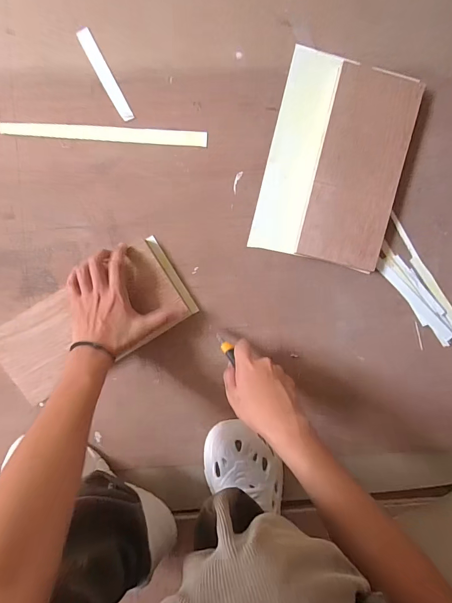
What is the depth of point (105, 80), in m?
0.447
